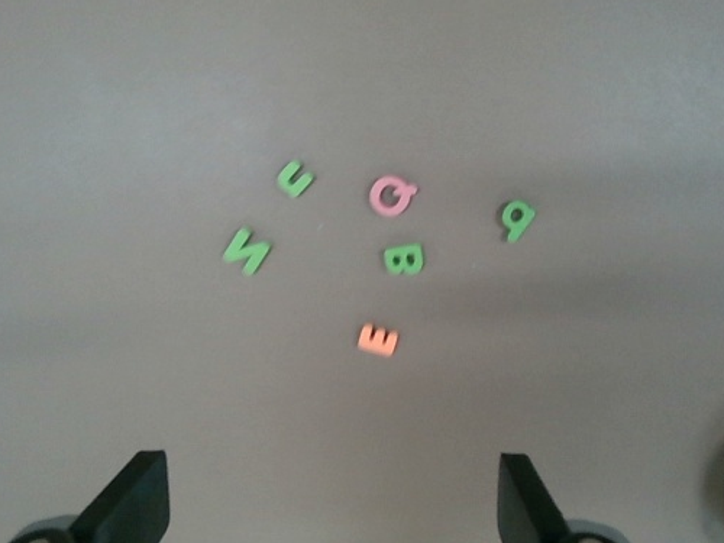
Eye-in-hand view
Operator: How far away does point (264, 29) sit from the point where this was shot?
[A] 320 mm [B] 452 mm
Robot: B
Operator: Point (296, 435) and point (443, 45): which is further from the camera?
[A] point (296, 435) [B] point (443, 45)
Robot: A
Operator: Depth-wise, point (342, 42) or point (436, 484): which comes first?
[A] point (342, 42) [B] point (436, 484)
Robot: A
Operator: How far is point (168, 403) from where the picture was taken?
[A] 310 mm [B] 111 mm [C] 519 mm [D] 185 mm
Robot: C
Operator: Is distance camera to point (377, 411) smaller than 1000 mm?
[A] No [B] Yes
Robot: B
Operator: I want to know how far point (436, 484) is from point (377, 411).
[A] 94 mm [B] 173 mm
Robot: A
